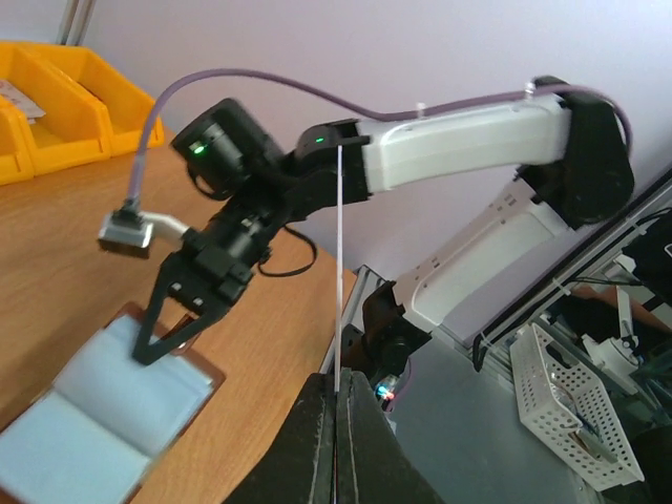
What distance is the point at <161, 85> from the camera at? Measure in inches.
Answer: 31.1 inches
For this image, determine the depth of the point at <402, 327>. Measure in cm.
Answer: 47.9 centimeters
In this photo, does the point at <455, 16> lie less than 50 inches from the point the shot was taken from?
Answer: yes
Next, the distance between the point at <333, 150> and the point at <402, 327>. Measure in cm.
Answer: 23.3 centimeters
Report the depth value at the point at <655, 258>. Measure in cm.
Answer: 67.5 centimeters
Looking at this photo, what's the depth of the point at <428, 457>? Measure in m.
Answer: 0.553 meters
